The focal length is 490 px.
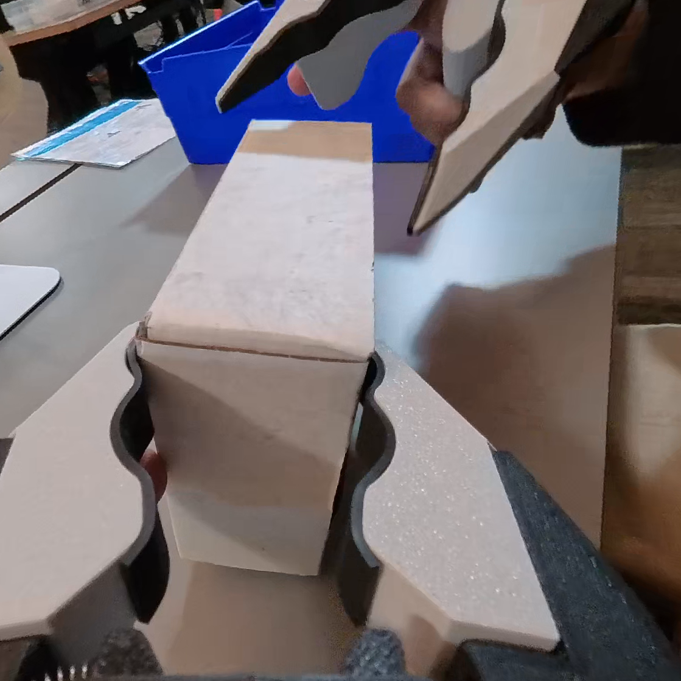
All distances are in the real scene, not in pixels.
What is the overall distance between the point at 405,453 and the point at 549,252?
25.2cm

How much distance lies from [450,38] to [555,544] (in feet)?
0.732

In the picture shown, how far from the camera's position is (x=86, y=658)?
0.058 m

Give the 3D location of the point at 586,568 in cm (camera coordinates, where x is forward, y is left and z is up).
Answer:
(7.4, -3.4, -3.3)

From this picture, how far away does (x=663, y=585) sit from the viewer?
268mm

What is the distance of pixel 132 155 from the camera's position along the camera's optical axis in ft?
1.924

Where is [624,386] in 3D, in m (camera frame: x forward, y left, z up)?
(0.334, -0.167, -0.031)

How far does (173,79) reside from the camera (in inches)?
18.11

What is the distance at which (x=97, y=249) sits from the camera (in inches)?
16.32

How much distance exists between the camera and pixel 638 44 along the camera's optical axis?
27.7 centimetres

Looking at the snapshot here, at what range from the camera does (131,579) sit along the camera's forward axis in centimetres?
6.2

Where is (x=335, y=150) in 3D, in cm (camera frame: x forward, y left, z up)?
(19.5, 0.5, 7.1)

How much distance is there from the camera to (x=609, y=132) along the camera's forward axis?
0.309 metres

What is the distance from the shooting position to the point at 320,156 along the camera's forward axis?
18.9cm
